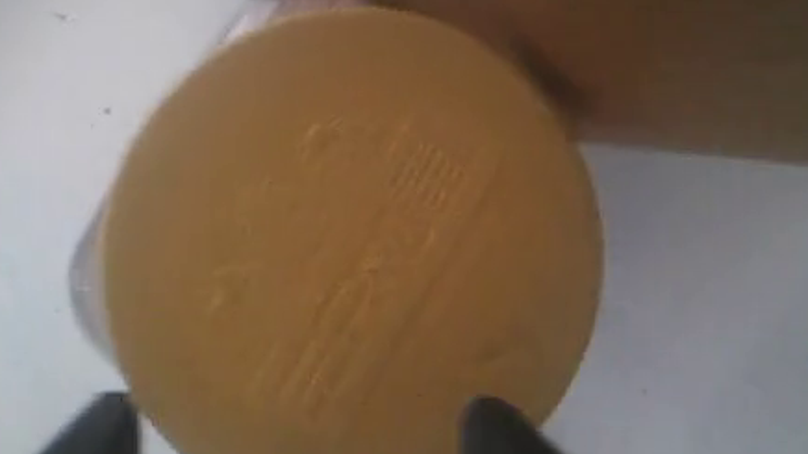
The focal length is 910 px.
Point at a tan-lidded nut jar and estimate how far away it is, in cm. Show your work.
Location: (356, 251)
Edge pixels: (176, 451), (523, 77)
Size in pixels = sqrt((523 - 176)**2 + (451 - 77)**2) = 510 px
Physical size ~ 8.4 cm
Depth = focal length * physical size / size in pixels = 910 * 8.4 / 510 = 15.0 cm
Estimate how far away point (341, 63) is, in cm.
15.0
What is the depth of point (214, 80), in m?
0.148
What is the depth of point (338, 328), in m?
0.150
